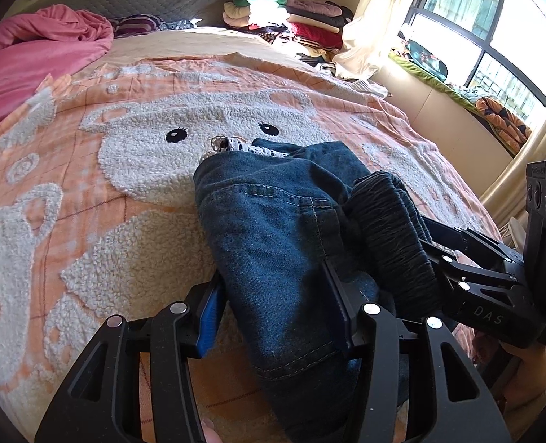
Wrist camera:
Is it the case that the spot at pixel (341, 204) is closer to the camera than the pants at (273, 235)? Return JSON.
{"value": false}
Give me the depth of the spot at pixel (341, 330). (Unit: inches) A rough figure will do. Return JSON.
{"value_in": 3}
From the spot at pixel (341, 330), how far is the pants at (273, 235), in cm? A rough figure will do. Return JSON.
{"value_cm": 6}
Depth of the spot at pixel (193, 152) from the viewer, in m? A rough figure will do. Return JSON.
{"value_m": 0.21}
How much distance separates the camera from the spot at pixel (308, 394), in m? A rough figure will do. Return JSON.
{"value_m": 0.07}
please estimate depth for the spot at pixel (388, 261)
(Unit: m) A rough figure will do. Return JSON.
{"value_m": 0.12}
